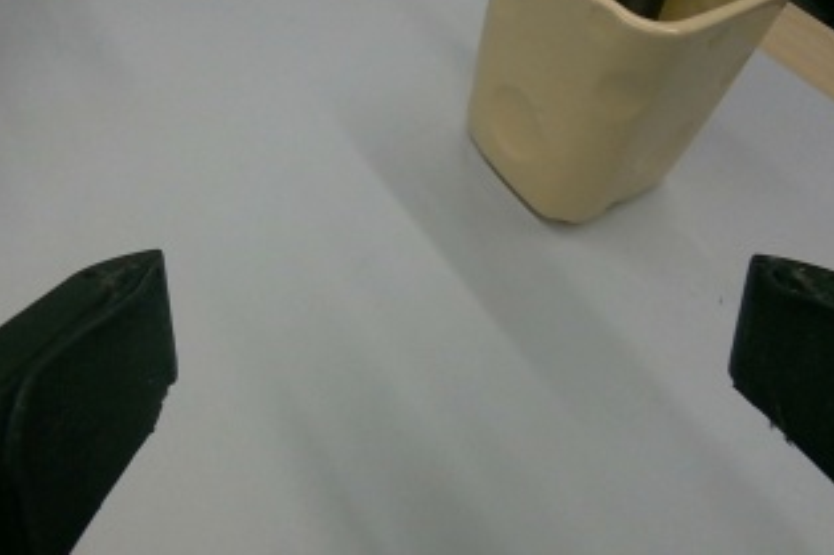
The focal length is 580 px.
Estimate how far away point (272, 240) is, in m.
0.25
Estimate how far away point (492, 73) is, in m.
0.24
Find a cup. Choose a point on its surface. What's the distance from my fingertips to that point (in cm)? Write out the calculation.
Where the fingertips would meet: pixel (448, 269), depth ≈ 11.2 cm
Cup: pixel (601, 80), depth ≈ 19.0 cm
Ahead = object depth − fingertip depth = 19.0 − 11.2 = 7.8 cm
Right of the fingertips ≈ 5.7 cm
Down from the fingertips ≈ -5.8 cm
Distance = √(ahead² + right² + down²) = √(7.8² + 5.7² + (-5.8)²) = 11.3 cm
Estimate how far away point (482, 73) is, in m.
0.24
